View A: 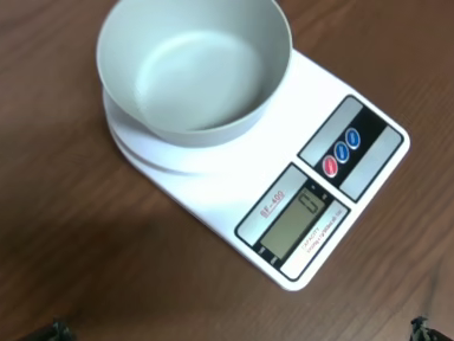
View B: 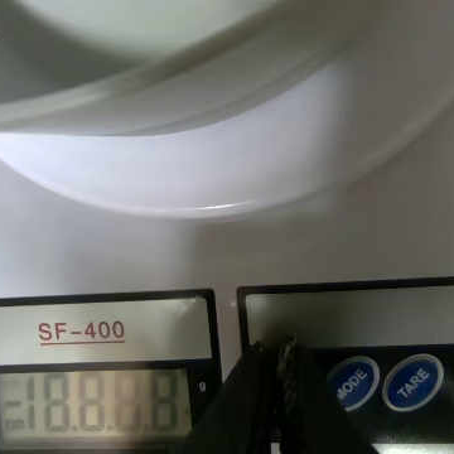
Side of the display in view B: left.
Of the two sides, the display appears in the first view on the right.
